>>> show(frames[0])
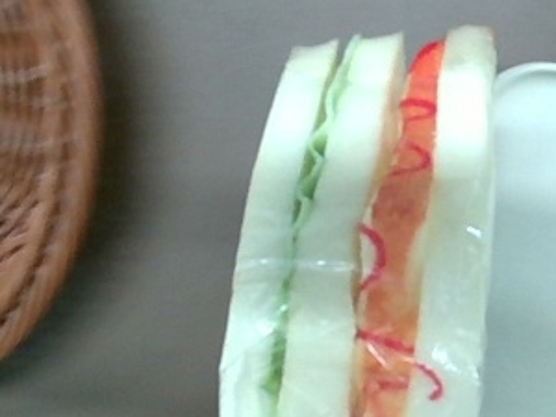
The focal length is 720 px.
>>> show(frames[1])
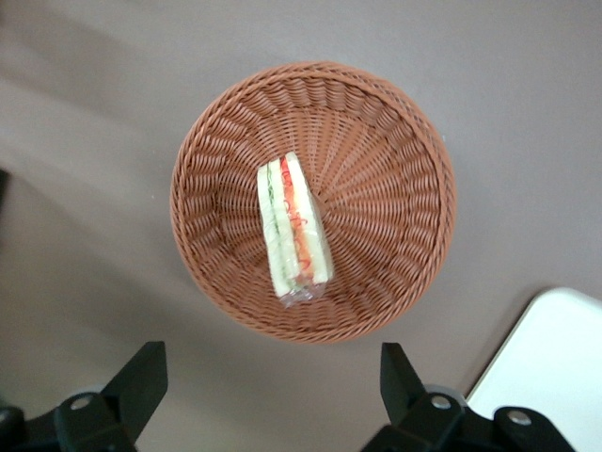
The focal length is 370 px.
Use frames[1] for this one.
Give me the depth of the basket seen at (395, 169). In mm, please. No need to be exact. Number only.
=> 399
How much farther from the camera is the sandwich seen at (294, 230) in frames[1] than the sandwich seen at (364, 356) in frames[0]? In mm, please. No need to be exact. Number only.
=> 212
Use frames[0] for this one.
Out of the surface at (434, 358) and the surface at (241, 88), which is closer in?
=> surface at (434, 358)
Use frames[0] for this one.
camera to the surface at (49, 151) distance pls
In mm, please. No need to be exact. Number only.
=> 297
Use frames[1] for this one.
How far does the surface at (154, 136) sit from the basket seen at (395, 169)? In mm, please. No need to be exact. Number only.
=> 277
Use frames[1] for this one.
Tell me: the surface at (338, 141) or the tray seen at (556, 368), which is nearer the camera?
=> surface at (338, 141)
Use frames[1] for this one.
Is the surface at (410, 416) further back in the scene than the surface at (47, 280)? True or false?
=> False.
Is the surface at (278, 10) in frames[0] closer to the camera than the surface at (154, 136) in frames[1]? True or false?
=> True.
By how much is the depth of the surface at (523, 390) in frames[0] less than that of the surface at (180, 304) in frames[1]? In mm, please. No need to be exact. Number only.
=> 141
